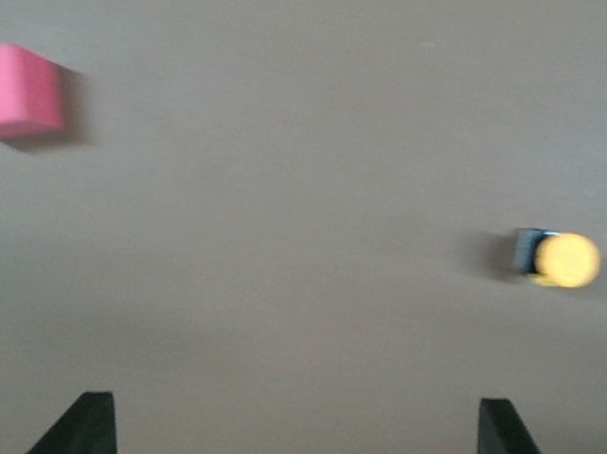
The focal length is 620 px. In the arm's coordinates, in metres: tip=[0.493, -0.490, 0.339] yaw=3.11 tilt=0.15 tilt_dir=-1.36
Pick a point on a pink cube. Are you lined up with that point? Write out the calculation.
Pink cube: at (0, 88)
Spot straight below the gripper: (340, 296)
Offset right in the image ≈ -0.253 m
Offset up in the image ≈ 0.166 m
Image right, in the arm's axes = (cos(yaw), sin(yaw)) = (cos(3.11), sin(3.11)) = (-1.000, 0.032)
Image up, in the arm's axes = (-sin(yaw), cos(yaw)) = (-0.032, -1.000)
Move = offset right × image right + offset up × image up = -0.253 × (-1.000, 0.032) + 0.166 × (-0.032, -1.000) = (0.248, -0.174) m
Goal = tip + move = (0.493, -0.490) + (0.248, -0.174) = (0.741, -0.664) m
Distance to move = √(0.248² + (-0.174)²) = 0.303 m
Lined up (within 0.02 m)? 0.303 ≥ 0.02, so no
